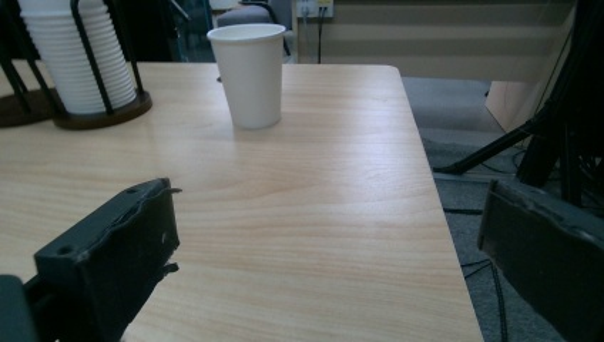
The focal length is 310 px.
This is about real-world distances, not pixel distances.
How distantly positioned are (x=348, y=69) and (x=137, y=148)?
0.337m

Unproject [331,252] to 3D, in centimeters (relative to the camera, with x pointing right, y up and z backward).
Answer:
(1.8, -4.9, -18.3)

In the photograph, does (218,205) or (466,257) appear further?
(466,257)

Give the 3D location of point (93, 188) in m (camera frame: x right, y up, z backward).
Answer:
(-0.164, -0.014, -0.243)

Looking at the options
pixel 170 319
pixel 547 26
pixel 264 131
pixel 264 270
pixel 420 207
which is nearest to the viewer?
pixel 170 319

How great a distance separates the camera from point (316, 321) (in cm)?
14.8

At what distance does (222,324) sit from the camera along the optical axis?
14.8cm

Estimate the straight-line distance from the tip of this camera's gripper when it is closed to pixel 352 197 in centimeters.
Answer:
11.8

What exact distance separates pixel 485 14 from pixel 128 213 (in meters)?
1.673

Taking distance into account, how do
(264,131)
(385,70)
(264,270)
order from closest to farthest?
(264,270) < (264,131) < (385,70)

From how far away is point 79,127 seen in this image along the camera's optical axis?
0.330m

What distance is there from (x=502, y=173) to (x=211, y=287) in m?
1.556

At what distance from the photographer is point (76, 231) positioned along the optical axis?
0.061 metres

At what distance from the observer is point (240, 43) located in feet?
0.871

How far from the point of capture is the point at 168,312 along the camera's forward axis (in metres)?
0.153

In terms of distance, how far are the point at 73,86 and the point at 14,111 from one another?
3.79 inches

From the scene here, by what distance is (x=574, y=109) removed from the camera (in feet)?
3.656

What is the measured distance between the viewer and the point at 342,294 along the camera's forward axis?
160 millimetres

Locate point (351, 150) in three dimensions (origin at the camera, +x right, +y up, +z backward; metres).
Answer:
(0.045, 0.018, -0.281)

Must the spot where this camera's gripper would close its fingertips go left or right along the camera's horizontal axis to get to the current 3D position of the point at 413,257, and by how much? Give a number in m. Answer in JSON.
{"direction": "right", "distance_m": 0.056}

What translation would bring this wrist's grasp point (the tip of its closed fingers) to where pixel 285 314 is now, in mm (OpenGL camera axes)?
(-16, -64, -39)

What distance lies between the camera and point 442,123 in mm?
1843

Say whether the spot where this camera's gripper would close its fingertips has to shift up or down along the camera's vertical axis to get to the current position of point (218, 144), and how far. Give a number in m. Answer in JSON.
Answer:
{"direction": "up", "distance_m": 0.032}

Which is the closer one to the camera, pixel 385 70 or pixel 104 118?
pixel 104 118

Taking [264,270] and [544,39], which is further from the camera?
[544,39]

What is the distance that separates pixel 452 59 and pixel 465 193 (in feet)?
2.117

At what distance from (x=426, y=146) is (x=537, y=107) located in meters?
0.540
